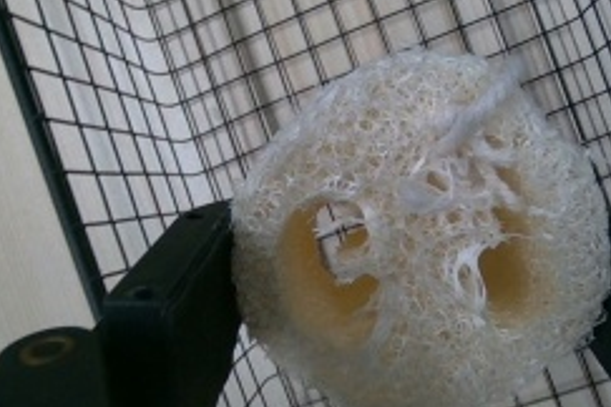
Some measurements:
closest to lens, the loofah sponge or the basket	the loofah sponge
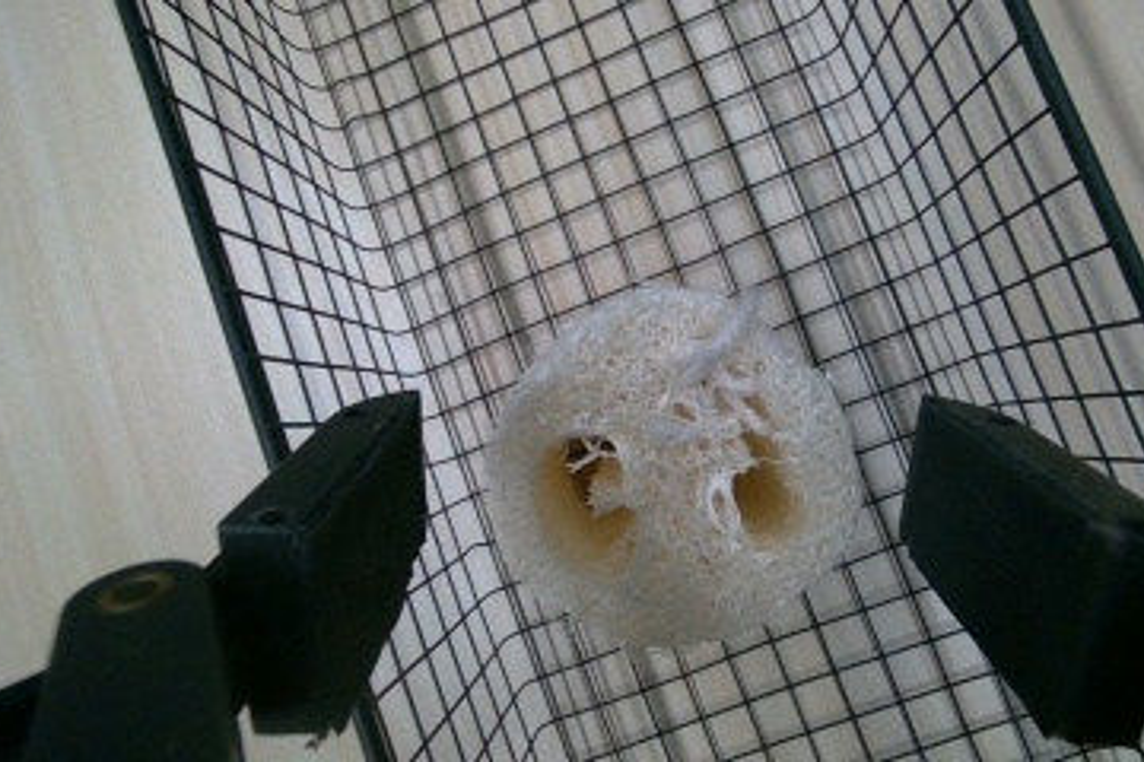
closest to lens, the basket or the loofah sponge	the loofah sponge
